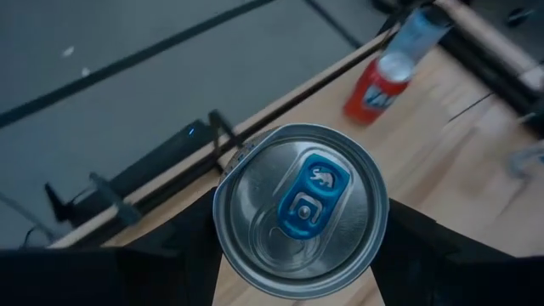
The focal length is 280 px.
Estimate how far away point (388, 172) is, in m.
0.454
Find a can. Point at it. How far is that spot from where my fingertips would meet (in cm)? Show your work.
Where the fingertips would meet: pixel (299, 203), depth ~ 11.0 cm
Can: pixel (301, 200), depth ~ 8.0 cm
Ahead = object depth - fingertip depth = 8.0 - 11.0 = -3.0 cm
Right of the fingertips ~ -0.2 cm
Down from the fingertips ~ -0.6 cm
Distance = sqrt(ahead**2 + right**2 + down**2) = sqrt((-3.0)**2 + (-0.2)**2 + (-0.6)**2) = 3.1 cm
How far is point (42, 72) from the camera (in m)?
1.378
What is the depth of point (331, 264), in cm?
8.2
